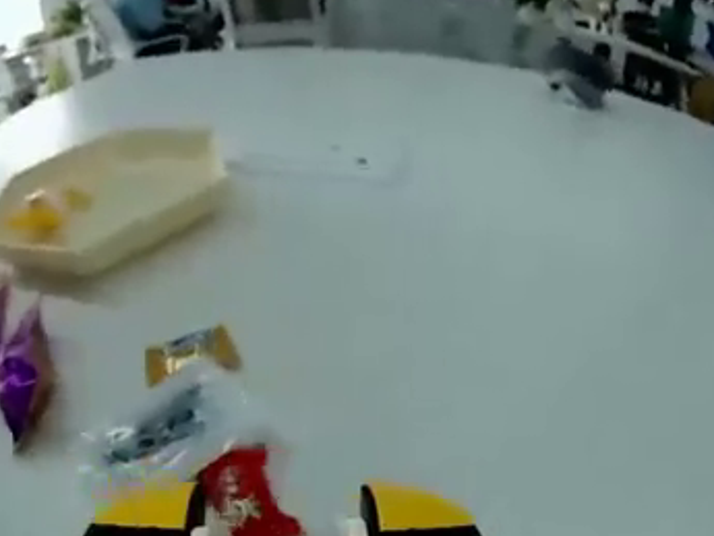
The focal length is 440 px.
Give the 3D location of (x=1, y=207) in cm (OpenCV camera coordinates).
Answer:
(-28.1, -5.2, 26.4)

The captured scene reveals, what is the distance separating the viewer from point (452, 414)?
18.1 centimetres

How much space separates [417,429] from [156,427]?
10.8cm

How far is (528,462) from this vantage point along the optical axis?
0.161 metres

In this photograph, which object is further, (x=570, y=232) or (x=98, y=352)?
(x=570, y=232)

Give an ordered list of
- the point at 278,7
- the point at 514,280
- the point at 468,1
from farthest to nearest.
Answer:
the point at 278,7 → the point at 468,1 → the point at 514,280

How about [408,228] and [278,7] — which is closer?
[408,228]

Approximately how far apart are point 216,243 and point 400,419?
16.8 cm

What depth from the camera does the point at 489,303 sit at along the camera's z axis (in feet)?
0.781

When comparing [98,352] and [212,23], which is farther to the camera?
[212,23]

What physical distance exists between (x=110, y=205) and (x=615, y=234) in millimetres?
399

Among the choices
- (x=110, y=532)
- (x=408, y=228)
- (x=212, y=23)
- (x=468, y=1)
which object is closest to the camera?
(x=110, y=532)

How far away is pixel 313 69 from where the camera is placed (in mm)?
683

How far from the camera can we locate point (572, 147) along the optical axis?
17.49 inches

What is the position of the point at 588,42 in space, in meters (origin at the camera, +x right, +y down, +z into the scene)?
(1.521, -1.405, 2.233)

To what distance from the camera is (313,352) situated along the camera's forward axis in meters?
0.206

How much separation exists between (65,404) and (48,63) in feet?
13.936

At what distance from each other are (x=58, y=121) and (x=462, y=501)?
2.359ft

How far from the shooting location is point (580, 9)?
2.569 meters

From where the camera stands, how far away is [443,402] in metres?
0.186

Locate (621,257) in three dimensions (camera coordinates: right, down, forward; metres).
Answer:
(0.195, -0.009, 0.280)

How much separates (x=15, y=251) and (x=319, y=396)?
218 millimetres

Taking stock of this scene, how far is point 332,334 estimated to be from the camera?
216 millimetres
